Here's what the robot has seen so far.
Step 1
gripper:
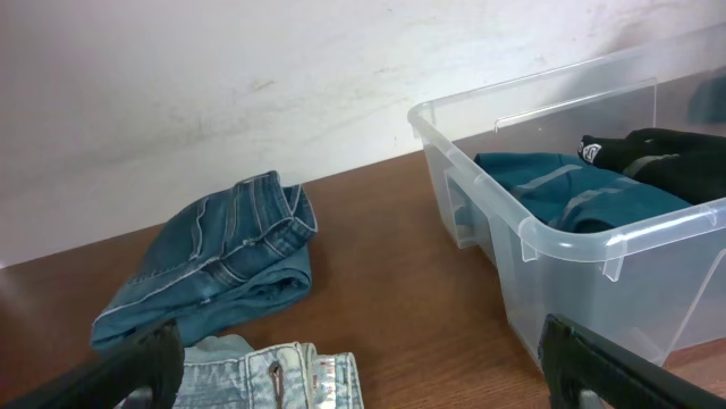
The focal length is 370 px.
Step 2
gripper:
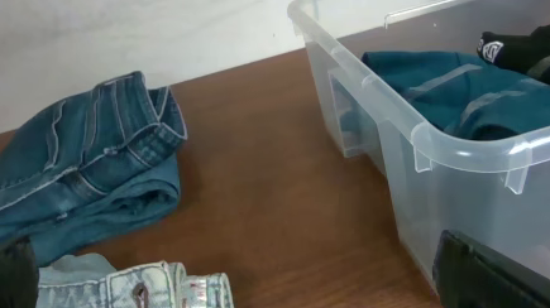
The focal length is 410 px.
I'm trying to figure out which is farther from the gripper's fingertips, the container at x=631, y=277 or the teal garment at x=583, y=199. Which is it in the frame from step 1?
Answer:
teal garment
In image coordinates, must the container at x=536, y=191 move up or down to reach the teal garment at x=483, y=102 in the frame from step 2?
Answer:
up
